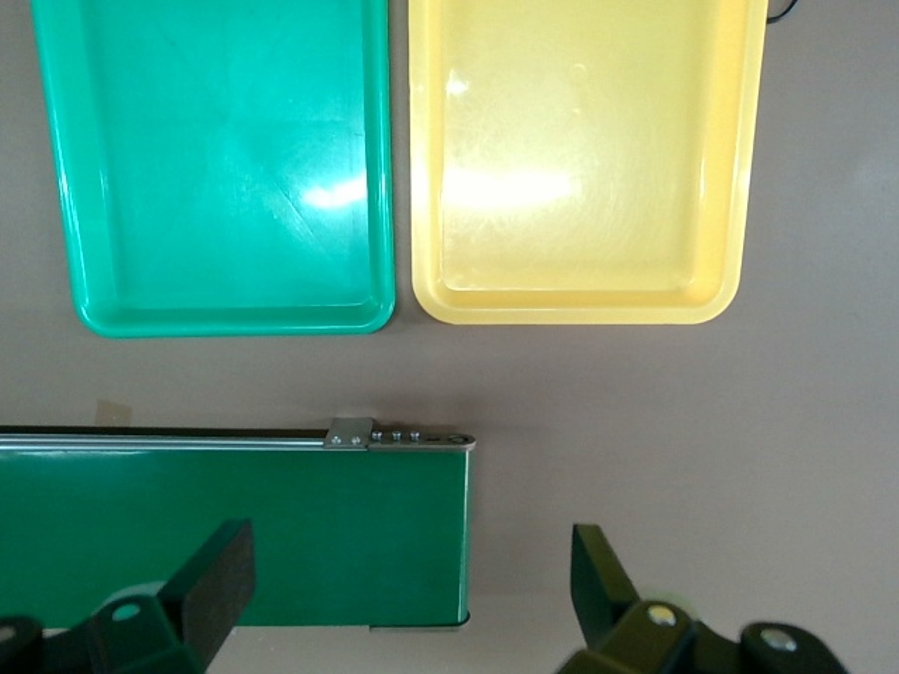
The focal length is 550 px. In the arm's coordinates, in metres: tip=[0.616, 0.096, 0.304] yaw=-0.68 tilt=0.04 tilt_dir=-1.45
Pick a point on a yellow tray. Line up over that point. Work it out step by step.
Yellow tray: pixel (585, 127)
Going straight down, the gripper lands at: (425, 357)
Error right in the image ≈ 0.131 m
Error up in the image ≈ 0.188 m
Image right, in the arm's axes = (cos(yaw), sin(yaw)) = (cos(-0.68), sin(-0.68)) = (0.778, -0.629)
Image up, in the arm's axes = (-sin(yaw), cos(yaw)) = (0.629, 0.778)
Move = error right × image right + error up × image up = 0.131 × (0.778, -0.629) + 0.188 × (0.629, 0.778) = (0.220, 0.064) m
Goal = tip + move = (0.616, 0.096) + (0.220, 0.064) = (0.836, 0.160) m
Distance to move = √(0.220² + 0.064²) = 0.229 m
Already lined up (within 0.02 m)? 0.229 ≥ 0.02, so no
